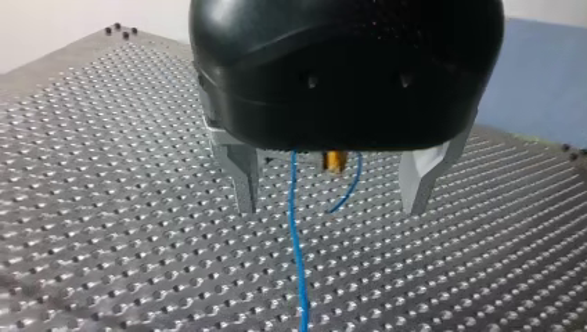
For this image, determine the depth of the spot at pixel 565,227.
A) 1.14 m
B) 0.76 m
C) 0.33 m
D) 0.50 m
D
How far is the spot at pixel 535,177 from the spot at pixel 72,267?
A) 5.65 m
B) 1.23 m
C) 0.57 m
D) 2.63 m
C
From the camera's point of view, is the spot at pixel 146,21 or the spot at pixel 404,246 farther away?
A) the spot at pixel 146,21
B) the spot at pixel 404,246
A
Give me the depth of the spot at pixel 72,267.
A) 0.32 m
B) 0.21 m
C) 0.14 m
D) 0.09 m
A
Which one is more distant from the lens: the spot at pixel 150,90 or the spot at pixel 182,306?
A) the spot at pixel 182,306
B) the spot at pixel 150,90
B
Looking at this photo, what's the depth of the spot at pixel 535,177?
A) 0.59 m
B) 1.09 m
A
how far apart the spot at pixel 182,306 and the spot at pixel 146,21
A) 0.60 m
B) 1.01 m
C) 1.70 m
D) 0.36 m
B
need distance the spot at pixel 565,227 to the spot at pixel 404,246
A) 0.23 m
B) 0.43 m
A
